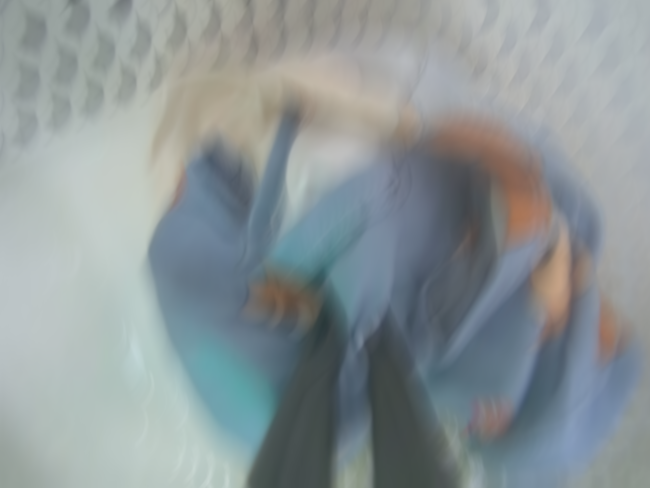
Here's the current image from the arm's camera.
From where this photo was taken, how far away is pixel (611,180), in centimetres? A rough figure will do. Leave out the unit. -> 17
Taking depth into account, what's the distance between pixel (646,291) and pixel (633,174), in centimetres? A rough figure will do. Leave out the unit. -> 7
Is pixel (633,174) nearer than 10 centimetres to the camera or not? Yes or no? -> no
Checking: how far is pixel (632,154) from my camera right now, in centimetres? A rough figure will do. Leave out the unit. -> 17
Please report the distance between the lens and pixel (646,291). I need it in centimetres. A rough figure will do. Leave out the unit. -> 17
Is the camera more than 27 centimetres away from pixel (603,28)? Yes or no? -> no
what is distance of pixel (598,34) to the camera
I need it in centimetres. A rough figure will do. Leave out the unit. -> 17
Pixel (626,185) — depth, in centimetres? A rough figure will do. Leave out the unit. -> 17
